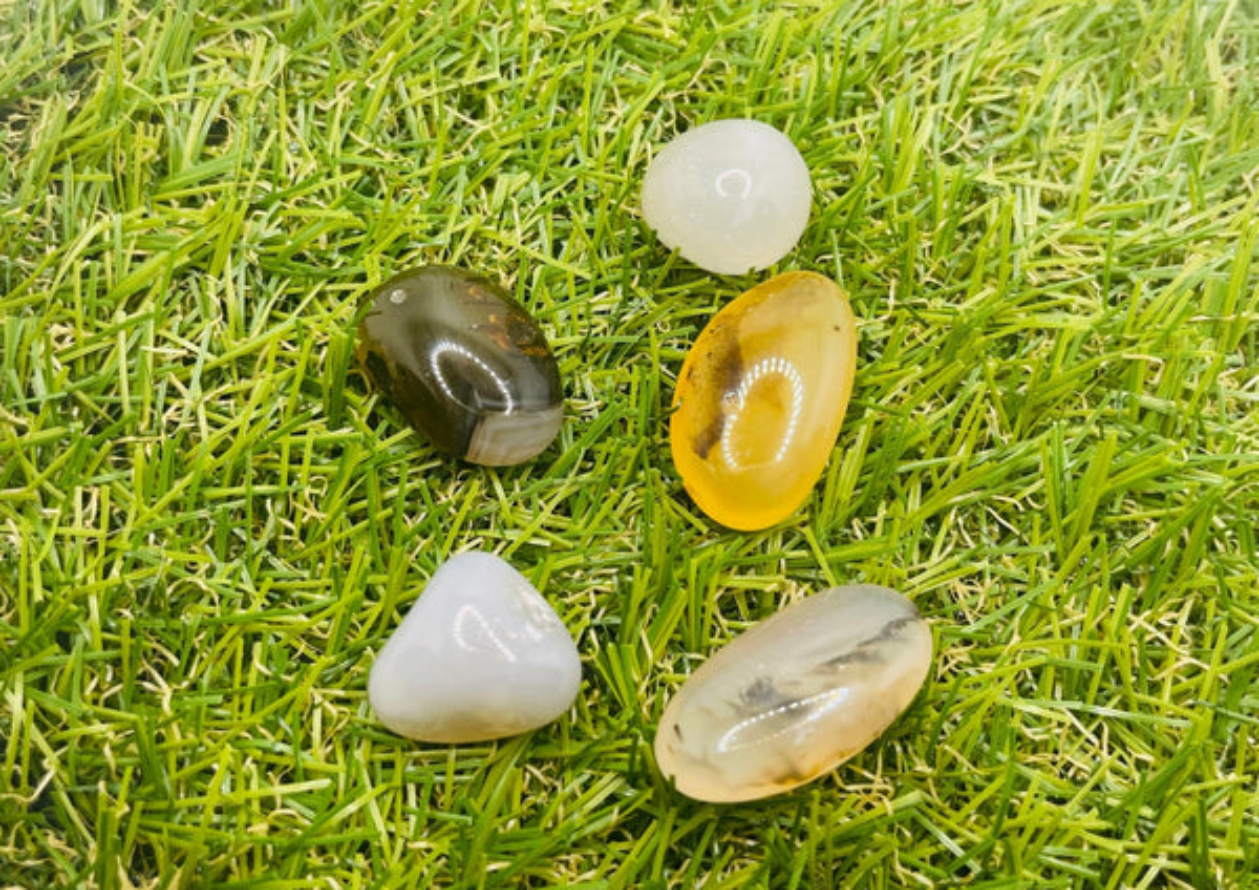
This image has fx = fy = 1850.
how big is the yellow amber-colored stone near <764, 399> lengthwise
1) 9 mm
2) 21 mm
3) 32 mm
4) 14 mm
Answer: 3)
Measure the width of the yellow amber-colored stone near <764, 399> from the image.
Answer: 20 mm
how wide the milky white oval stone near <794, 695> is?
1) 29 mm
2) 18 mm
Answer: 2)
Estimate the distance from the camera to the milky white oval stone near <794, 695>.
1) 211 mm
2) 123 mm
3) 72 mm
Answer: 1)
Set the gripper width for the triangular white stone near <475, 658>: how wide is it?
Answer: 24 mm
